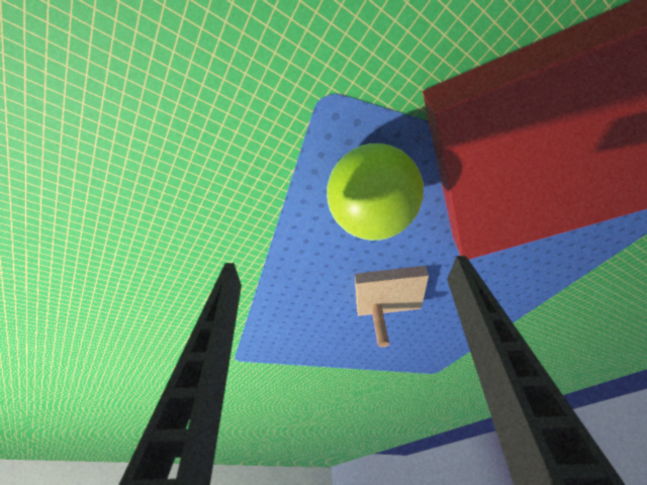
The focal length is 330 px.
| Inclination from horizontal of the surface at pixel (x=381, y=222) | 6° |
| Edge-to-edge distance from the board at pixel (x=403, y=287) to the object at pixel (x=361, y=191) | 9cm |
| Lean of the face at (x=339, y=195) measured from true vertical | 27° |
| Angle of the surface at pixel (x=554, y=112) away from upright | 90° |
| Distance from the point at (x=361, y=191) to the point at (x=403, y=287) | 15cm |
